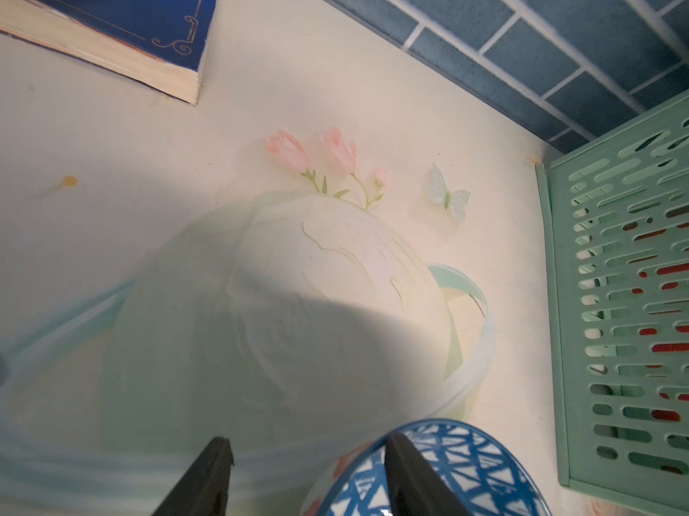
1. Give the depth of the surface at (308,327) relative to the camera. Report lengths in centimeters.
roughly 15.1 cm
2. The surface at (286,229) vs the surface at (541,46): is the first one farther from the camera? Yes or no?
no
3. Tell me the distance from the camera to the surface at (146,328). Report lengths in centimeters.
roughly 11.1 cm
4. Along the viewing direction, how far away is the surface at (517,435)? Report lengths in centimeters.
roughly 20.8 cm
